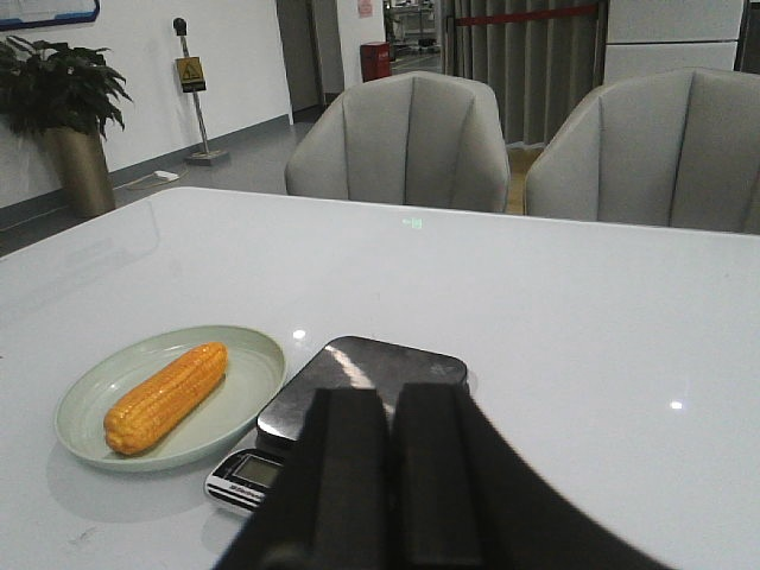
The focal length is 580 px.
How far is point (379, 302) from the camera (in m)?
0.70
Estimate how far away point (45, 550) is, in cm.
40.9
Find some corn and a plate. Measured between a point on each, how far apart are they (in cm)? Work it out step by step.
Corn: at (157, 404), depth ≈ 48.2 cm
Plate: at (211, 428), depth ≈ 49.7 cm
Difference across the image ≈ 4.7 cm
Depth difference = 49.7 - 48.2 = 1.5 cm
Total distance = sqrt(difference across the image^2 + depth difference^2) = sqrt(4.7^2 + 1.5^2) = 4.9 cm
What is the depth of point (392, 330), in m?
0.64
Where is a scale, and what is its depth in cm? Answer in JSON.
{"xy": [360, 362], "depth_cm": 51.6}
